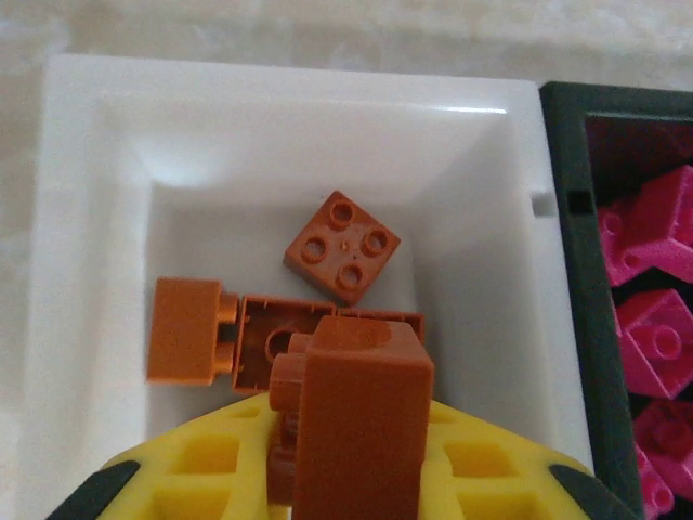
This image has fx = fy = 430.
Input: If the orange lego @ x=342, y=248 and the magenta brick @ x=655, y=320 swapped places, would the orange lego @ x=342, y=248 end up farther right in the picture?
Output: yes
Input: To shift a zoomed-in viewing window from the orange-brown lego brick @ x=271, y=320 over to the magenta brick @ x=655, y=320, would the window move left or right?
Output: right
